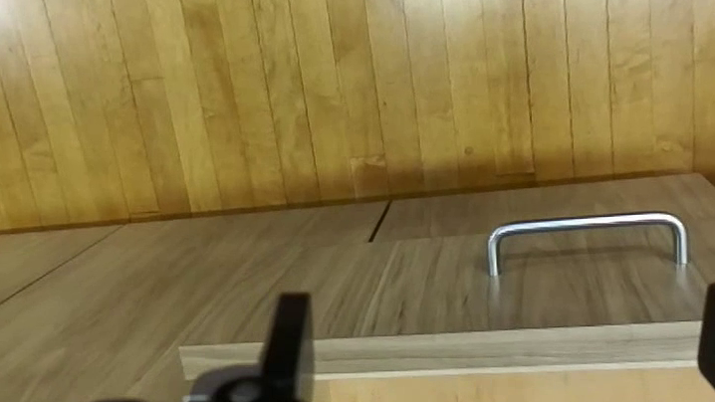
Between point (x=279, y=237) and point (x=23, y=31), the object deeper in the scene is point (x=23, y=31).
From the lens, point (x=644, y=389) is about forty-five centimetres away.
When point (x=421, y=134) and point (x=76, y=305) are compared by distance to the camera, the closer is point (x=76, y=305).
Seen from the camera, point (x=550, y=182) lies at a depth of one hundred fourteen centimetres.
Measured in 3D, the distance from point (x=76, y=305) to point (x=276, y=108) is forty-eight centimetres.
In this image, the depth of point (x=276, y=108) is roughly one hundred seventeen centimetres.
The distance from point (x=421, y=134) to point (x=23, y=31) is sixty-seven centimetres.
